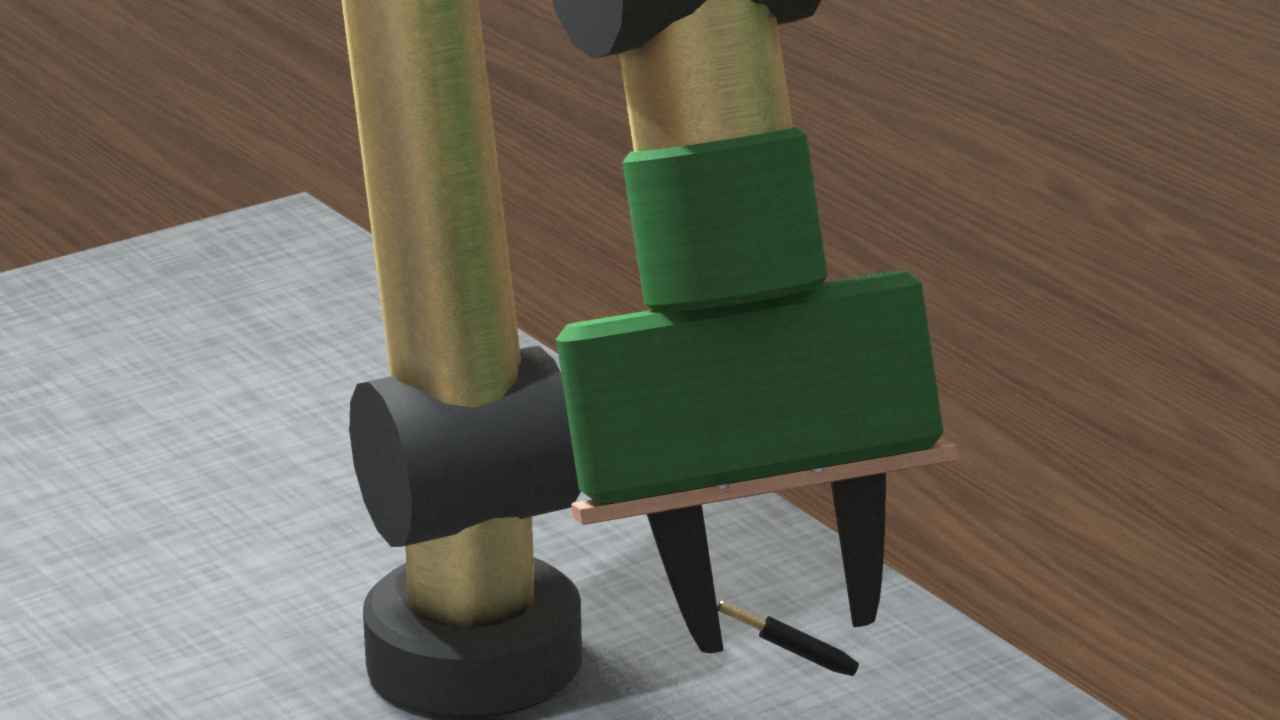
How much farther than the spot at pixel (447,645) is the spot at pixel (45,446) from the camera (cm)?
About 25 centimetres
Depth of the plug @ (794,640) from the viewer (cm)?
About 127 centimetres
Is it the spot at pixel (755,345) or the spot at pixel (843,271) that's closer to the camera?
The spot at pixel (755,345)
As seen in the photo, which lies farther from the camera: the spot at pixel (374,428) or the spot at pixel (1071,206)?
The spot at pixel (1071,206)
